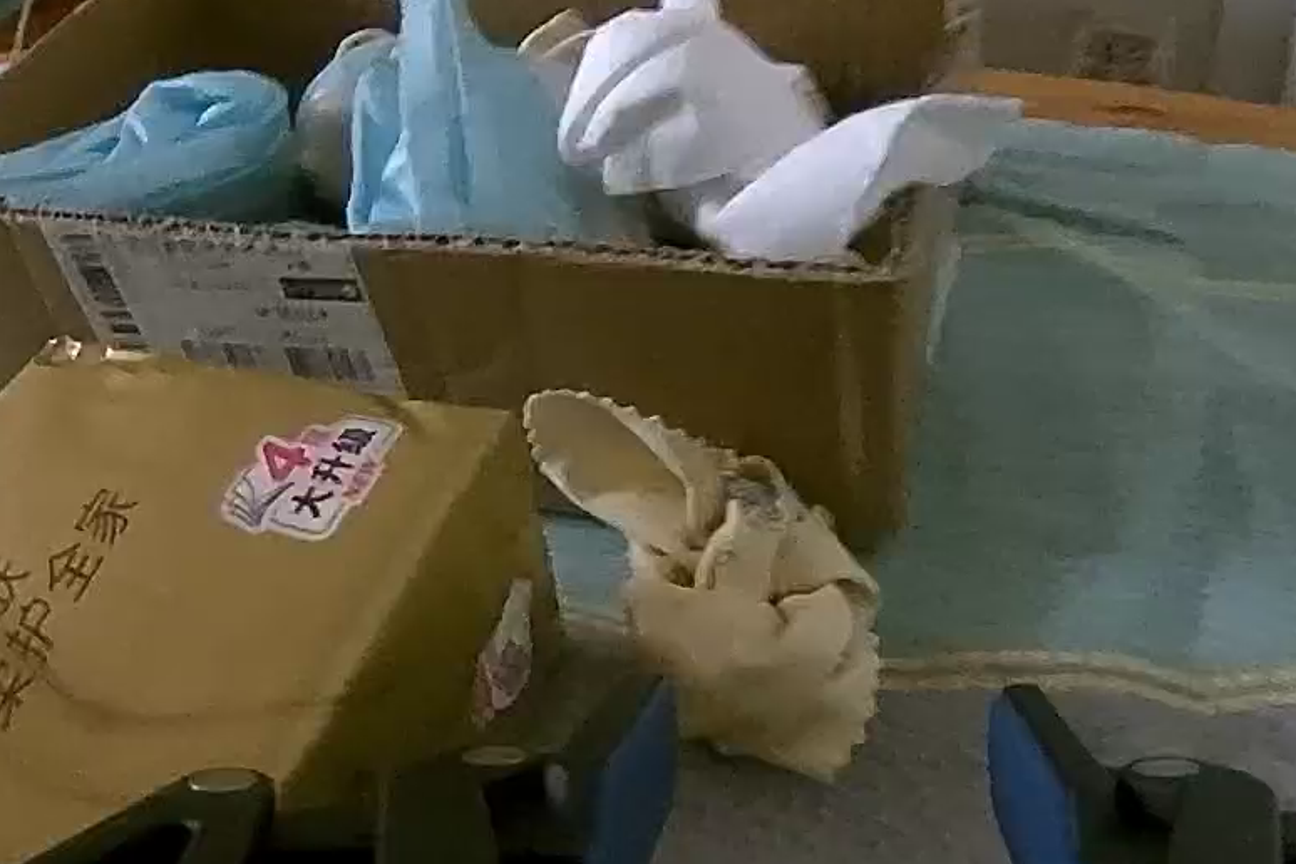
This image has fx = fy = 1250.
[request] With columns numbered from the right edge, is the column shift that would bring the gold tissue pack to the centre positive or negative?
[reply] negative
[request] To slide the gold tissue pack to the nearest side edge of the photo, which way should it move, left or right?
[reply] left
